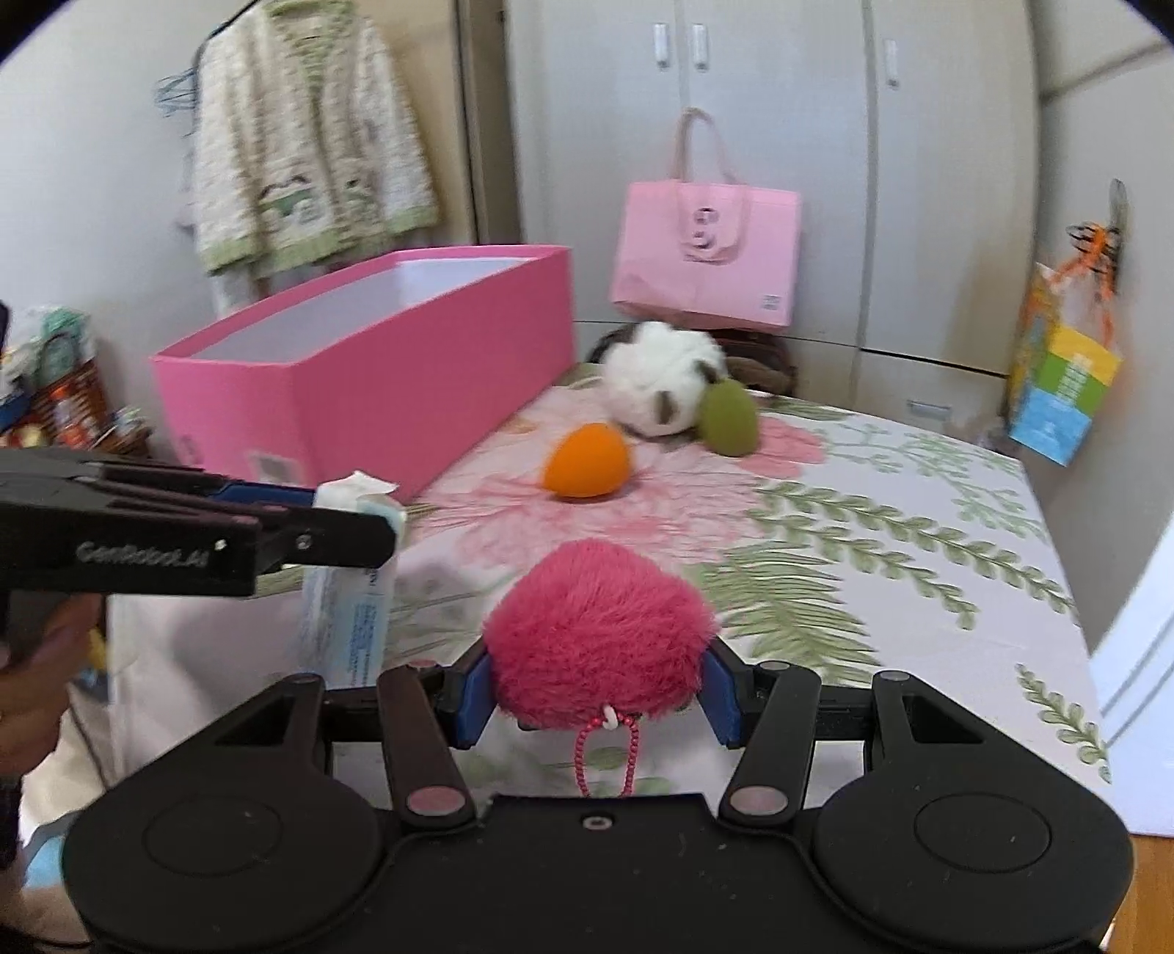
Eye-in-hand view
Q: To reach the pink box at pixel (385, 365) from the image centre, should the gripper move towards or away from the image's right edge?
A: Away from.
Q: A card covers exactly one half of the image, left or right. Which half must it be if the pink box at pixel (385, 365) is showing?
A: Right.
